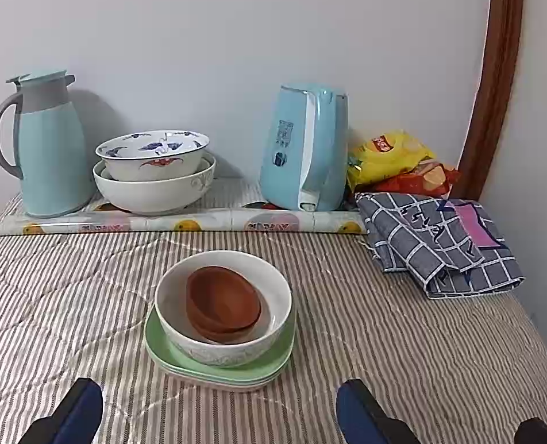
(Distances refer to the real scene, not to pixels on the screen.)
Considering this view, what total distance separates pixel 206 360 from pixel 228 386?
0.032m

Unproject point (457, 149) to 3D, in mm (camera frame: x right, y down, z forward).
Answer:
(431, -186, 740)

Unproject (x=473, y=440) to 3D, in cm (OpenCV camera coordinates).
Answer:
(22.0, 20.7, 27.1)

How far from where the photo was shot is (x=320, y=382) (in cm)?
31.8

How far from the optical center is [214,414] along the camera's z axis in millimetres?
275

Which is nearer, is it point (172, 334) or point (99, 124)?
point (172, 334)

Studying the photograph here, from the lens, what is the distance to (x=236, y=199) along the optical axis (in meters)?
0.605

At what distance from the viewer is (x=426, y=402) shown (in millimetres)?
310

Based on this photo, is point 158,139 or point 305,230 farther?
point 158,139

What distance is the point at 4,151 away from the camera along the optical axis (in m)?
0.533

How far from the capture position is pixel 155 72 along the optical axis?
0.556 meters

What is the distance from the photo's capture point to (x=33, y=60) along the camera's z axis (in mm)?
483

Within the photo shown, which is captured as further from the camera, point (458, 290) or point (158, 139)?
point (158, 139)

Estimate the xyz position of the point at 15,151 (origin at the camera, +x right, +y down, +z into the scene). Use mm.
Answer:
(-392, -132, 441)

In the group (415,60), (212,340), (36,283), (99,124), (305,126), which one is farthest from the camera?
(415,60)

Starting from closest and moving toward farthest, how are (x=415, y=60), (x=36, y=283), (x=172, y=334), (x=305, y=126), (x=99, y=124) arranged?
(x=172, y=334) → (x=36, y=283) → (x=305, y=126) → (x=99, y=124) → (x=415, y=60)

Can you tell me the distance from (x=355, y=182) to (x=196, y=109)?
30.7 cm

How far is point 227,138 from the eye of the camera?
25.45 inches

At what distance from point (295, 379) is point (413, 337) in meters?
0.164

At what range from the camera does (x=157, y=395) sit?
0.920 feet

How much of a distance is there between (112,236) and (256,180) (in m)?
0.297

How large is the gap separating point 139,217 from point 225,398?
297 mm

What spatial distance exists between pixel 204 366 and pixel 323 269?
23.9 centimetres
